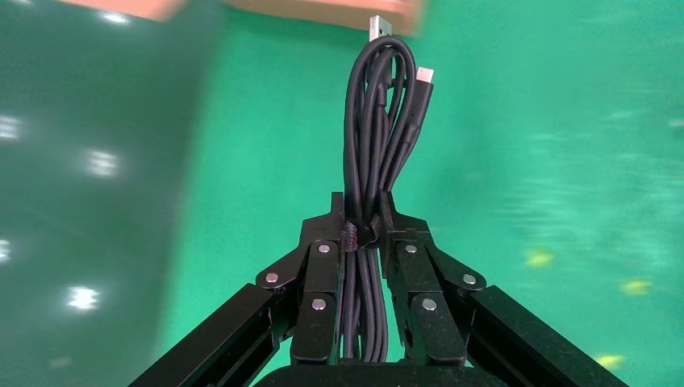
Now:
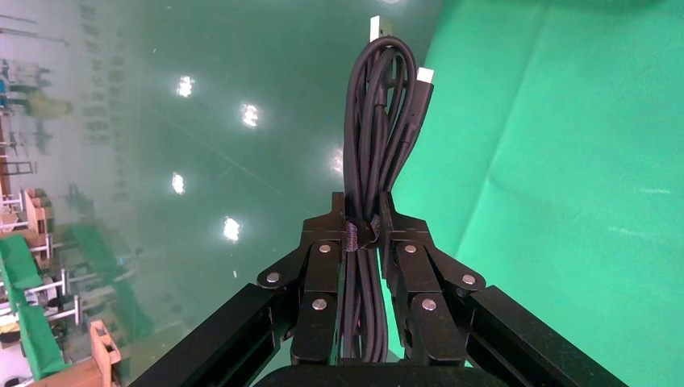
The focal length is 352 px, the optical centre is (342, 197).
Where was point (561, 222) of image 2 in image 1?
hidden
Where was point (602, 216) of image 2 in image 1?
hidden
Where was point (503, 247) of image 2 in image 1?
hidden
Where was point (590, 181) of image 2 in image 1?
hidden
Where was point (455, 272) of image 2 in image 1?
on the gripper
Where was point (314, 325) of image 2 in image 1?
on the gripper
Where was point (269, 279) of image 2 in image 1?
on the gripper
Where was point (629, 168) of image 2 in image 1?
hidden
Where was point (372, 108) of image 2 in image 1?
moved
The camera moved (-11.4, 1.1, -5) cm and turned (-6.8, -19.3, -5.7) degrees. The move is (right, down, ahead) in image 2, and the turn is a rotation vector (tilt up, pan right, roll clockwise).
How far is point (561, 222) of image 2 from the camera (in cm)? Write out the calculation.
Same point in image 1: hidden, so can't triangulate
Depth: about 26.5 cm
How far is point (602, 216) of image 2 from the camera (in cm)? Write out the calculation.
Same point in image 1: hidden, so can't triangulate
Depth: about 24.8 cm
